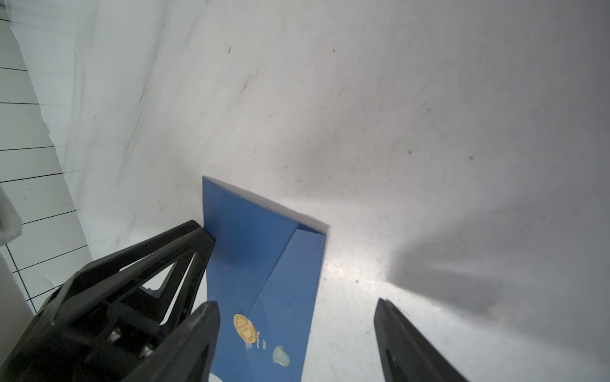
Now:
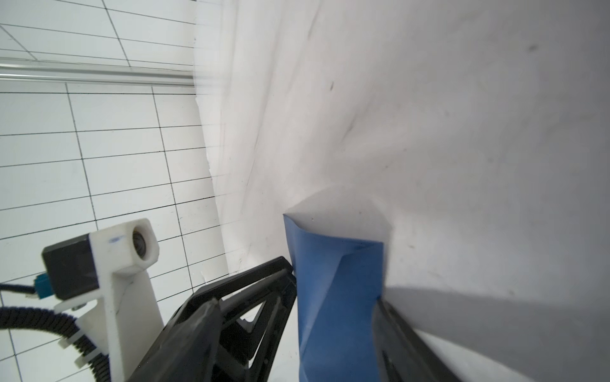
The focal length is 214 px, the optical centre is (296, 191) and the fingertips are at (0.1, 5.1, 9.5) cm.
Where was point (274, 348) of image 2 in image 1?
[193, 297]
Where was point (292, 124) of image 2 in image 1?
[190, 83]
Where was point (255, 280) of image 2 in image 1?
[162, 245]
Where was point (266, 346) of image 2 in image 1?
[184, 298]
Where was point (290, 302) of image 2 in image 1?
[207, 255]
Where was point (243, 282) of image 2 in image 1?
[146, 250]
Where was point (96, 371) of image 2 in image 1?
out of view
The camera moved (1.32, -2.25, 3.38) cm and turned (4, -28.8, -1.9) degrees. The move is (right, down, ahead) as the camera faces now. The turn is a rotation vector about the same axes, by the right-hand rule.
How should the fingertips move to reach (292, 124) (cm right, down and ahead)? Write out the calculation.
Match in image 1: (190, 83)
Lens distortion: small, but non-square pixels can throw off triangulation
Depth ≈ 13.7 cm
Right of the camera ≈ -0.3 cm
Down from the camera ≈ -4.0 cm
Offset = (right, down, depth) - fingertips = (-0.3, -4.0, 13.7) - (0.1, 5.1, 9.5) = (-0.4, -9.1, 4.2) cm
Would closing now pinch that exact spot? no
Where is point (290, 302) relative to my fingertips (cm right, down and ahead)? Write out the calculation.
Match in image 1: (207, 255)
Lens distortion: small, but non-square pixels can throw off triangulation
Depth ≈ 14.3 cm
Right of the camera ≈ -0.4 cm
Down from the camera ≈ 6.9 cm
Offset = (right, down, depth) - fingertips = (-0.4, 6.9, 14.3) - (0.1, 5.1, 9.5) = (-0.5, 1.8, 4.8) cm
Would closing now pinch that exact spot? no
